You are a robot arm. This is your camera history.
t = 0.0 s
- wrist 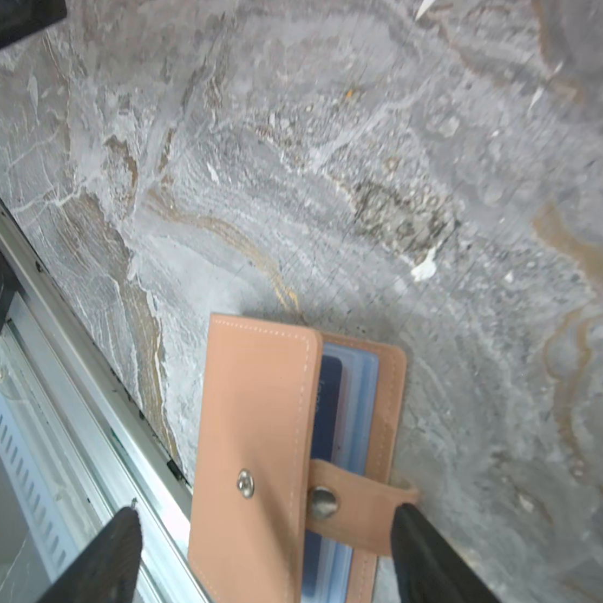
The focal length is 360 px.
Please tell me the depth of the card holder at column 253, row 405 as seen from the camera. 12.1 cm
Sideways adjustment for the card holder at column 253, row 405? Left: 0.2 cm
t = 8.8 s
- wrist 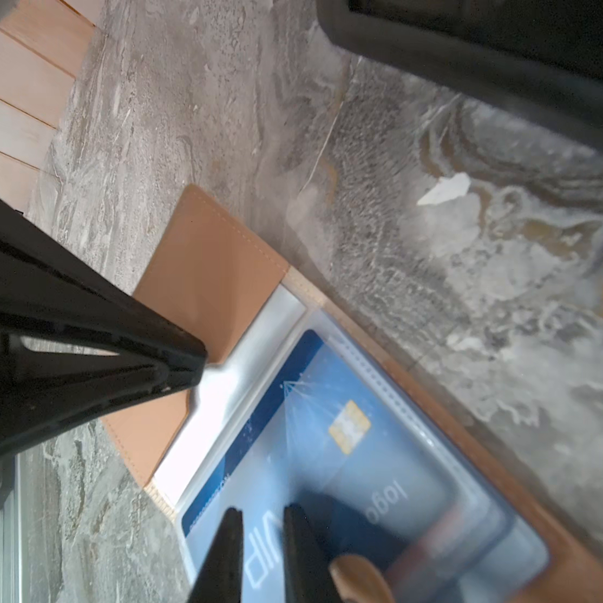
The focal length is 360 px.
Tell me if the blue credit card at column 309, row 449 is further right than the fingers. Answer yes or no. Yes
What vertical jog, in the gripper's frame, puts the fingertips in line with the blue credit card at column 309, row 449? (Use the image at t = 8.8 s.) Up: 1.3 cm
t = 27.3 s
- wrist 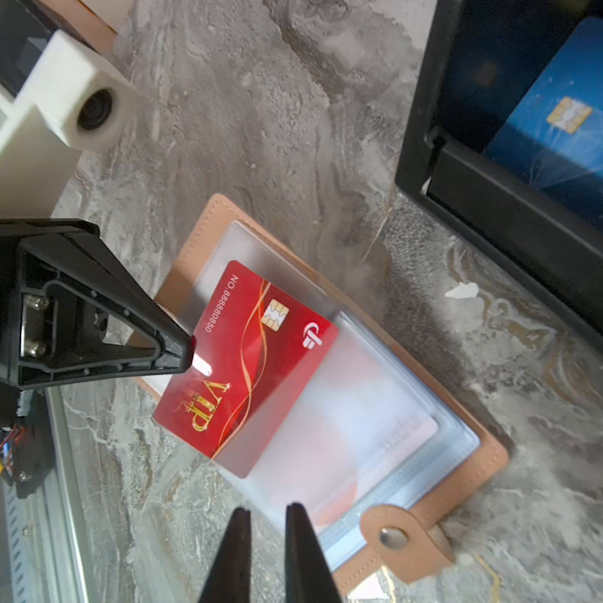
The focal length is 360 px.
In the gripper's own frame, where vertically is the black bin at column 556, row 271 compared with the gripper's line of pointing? Up: 5.0 cm
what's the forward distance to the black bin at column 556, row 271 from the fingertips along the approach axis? 4.3 cm
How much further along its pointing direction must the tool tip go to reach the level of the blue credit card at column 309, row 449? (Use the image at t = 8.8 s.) 1.2 cm
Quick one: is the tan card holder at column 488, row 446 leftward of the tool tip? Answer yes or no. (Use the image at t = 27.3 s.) No
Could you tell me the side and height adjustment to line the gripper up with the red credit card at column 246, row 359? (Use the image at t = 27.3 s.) Left: 0.6 cm and up: 0.1 cm
